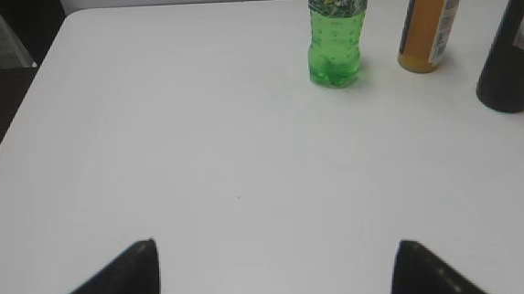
In a mirror-image copy of the picture, is the orange juice bottle at (435, 11) farther left than the green plastic bottle at (338, 17)?

Yes

To group a napkin with the orange juice bottle at (435, 11), which side of the photo, left or right, should it be placed on?

Right

